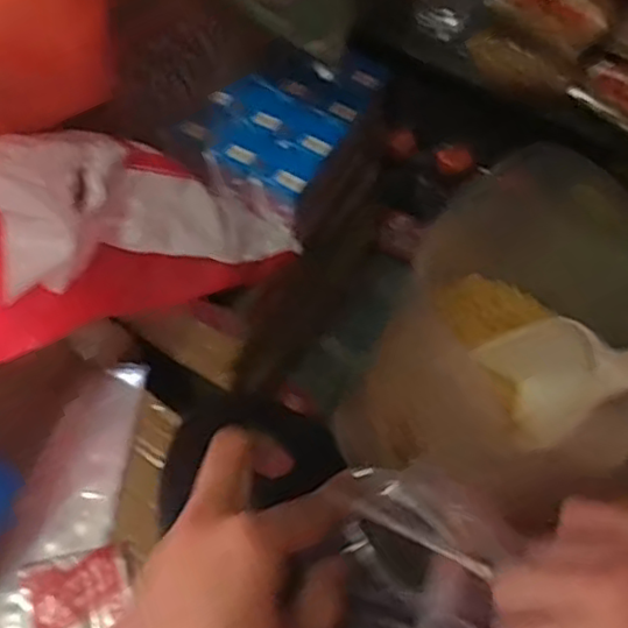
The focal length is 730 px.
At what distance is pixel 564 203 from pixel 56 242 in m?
0.584

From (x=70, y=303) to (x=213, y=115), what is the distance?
221mm

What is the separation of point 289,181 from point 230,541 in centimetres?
37.9

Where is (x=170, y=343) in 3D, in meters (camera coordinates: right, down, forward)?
(-0.143, 0.027, 0.721)

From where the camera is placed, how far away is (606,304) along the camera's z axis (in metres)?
0.876

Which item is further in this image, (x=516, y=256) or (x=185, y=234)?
(x=516, y=256)

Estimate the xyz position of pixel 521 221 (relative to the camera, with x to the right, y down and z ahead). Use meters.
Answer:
(0.231, -0.107, 0.849)

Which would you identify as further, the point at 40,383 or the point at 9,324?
the point at 40,383

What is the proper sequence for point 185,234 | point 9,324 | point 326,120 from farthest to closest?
point 326,120 → point 185,234 → point 9,324

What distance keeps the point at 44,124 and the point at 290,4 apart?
17.1cm

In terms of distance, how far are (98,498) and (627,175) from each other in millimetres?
572

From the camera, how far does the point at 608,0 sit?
510 millimetres

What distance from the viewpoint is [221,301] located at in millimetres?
605

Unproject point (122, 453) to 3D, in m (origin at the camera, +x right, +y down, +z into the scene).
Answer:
(-0.169, 0.120, 0.647)

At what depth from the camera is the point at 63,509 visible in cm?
61.8

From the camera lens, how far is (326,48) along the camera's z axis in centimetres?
47.6

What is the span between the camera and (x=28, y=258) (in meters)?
0.401

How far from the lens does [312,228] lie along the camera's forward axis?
2.422 ft

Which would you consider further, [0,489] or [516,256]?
[516,256]

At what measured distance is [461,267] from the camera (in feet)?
2.981

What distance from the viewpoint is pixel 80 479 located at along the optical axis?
632 mm

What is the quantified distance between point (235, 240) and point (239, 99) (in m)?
0.151

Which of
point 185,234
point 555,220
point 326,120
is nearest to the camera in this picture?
point 185,234
